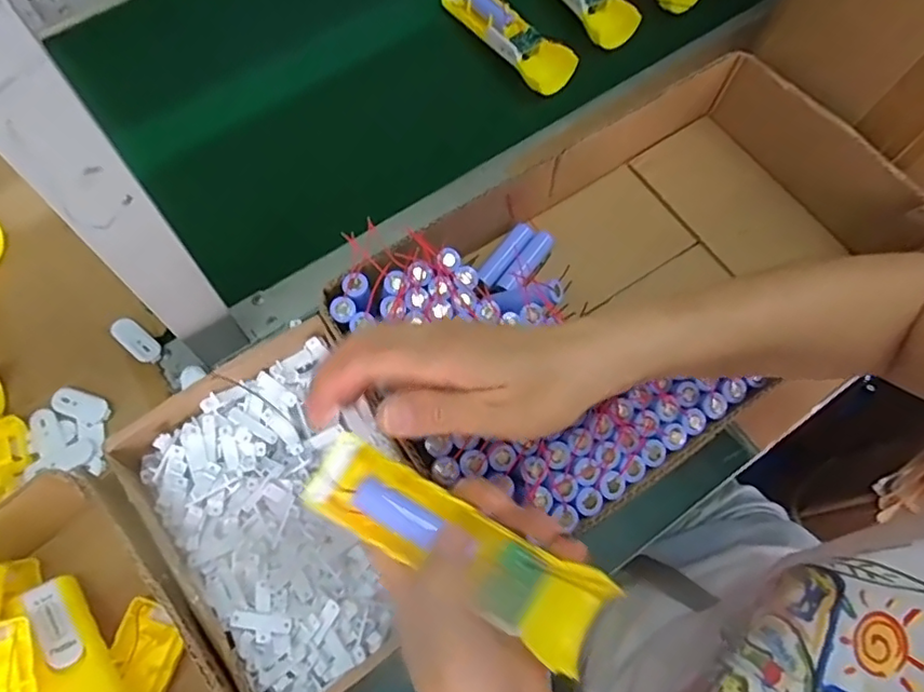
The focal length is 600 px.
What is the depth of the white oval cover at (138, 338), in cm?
48.8
